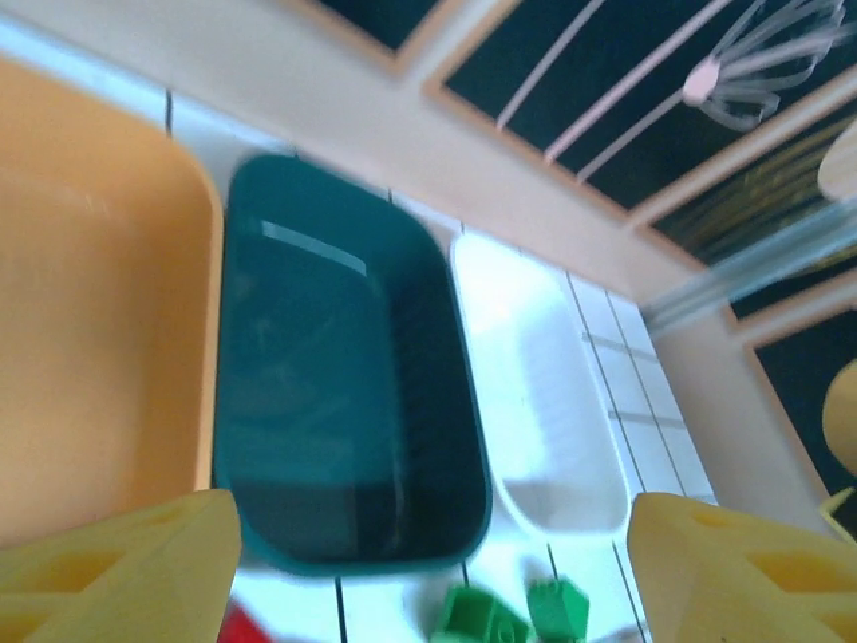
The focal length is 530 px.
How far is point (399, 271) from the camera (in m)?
0.40
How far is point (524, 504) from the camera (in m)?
0.42
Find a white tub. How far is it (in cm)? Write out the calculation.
Location: (560, 485)
Opposite edges: (522, 257), (563, 536)
Size in the image = √((563 − 522)² + (536 − 257)²) = 282 px
Real size ≈ 23.7 cm
Depth = focal length × real size / size in the image = 530 × 23.7 / 282 = 44.5 cm
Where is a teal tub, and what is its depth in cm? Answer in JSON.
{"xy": [350, 449], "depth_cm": 33.1}
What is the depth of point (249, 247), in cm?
34.7
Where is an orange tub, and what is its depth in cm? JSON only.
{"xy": [111, 220], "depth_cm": 28.5}
